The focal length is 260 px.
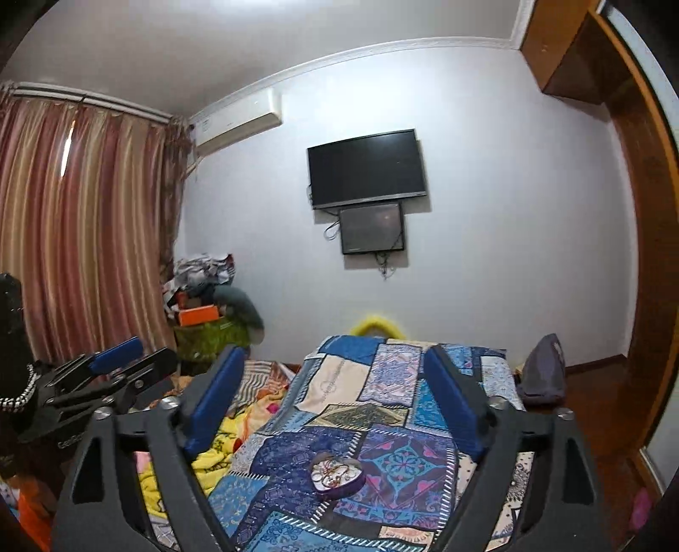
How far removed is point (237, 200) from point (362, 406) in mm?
1822

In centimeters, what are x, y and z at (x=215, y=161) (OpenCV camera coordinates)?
(-102.4, -105.9, 199.5)

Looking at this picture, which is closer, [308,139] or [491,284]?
[491,284]

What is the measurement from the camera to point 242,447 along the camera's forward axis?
525 mm

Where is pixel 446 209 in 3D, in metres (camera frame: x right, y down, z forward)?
(0.696, -0.432, 1.440)

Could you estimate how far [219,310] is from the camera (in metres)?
1.729

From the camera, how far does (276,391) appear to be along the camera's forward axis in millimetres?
1117

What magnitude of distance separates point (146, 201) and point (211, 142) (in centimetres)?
76.2

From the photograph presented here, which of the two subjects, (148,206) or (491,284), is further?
(148,206)

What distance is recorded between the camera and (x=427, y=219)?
148.9 centimetres

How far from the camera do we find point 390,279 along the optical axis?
161.9cm

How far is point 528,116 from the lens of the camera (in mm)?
1119

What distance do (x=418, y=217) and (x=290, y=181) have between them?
926mm

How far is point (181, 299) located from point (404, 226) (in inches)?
63.08

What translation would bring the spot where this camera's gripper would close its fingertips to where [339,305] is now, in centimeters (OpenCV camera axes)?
(5.3, 12.5, 163.1)

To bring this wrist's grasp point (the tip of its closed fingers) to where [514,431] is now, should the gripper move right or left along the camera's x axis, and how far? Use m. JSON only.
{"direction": "right", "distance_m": 0.063}

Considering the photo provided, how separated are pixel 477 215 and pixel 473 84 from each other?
3.166 ft

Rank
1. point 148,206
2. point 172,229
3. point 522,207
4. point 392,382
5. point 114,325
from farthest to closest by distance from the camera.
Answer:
point 172,229 → point 148,206 → point 114,325 → point 522,207 → point 392,382

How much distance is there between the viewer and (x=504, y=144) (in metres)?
1.231

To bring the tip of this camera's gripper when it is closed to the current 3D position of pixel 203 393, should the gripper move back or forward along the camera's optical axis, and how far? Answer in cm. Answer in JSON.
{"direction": "back", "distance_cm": 4.4}

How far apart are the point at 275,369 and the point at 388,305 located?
2.682 feet

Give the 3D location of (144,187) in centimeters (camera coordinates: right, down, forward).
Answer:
(-156.8, -78.3, 169.6)

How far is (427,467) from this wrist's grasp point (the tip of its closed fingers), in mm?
426

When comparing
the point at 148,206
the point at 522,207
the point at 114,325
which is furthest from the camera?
the point at 148,206

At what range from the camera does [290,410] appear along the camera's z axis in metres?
0.657

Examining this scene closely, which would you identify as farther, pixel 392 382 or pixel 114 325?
pixel 114 325

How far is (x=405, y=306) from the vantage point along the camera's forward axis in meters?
1.608
